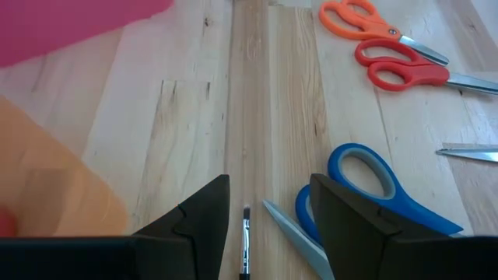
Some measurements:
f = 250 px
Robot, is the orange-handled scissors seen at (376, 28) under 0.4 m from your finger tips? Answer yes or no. yes
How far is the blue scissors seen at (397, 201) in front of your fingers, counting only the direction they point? 0.041 m in the pointing direction.
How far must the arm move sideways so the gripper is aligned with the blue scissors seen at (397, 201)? About 0.084 m to the right.
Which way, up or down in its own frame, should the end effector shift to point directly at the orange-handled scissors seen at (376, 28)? Shift up.
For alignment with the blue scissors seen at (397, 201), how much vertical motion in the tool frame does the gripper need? Around 0.034 m down, I think.
